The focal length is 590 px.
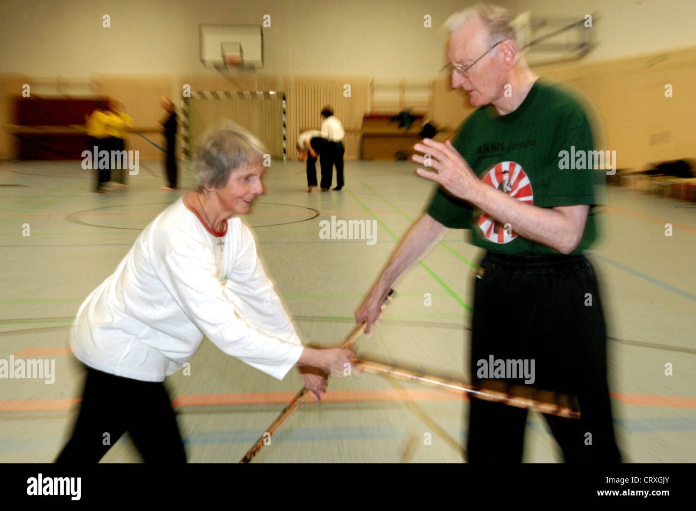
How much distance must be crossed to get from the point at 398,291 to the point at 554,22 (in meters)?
16.0

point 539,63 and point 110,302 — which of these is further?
point 539,63

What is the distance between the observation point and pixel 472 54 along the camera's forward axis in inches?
74.0

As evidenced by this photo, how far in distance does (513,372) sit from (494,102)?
905 mm

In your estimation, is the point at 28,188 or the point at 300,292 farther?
the point at 28,188

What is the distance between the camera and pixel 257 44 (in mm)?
23828

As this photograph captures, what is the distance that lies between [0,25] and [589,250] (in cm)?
2695

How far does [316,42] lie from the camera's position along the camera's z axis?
80.5ft

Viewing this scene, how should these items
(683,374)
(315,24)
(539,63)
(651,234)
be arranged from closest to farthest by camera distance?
1. (683,374)
2. (651,234)
3. (539,63)
4. (315,24)

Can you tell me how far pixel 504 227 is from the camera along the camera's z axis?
6.33ft

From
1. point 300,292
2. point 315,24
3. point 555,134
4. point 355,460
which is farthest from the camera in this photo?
point 315,24

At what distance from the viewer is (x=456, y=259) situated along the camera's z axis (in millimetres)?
7312

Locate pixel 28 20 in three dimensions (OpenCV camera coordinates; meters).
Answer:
(-12.60, -9.27, 23.06)

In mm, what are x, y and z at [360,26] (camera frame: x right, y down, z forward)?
(526, -9572, 24484)

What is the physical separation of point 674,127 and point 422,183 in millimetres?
6354

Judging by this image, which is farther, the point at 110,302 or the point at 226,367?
the point at 226,367

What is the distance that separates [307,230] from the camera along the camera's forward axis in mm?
9031

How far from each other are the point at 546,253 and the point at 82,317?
1.62m

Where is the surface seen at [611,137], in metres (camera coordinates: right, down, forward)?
(7.39, -3.31, 16.44)

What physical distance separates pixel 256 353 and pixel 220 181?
598 mm

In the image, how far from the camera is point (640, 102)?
1495 cm

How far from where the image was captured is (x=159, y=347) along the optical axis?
2033mm

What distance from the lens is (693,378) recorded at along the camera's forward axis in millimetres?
3764
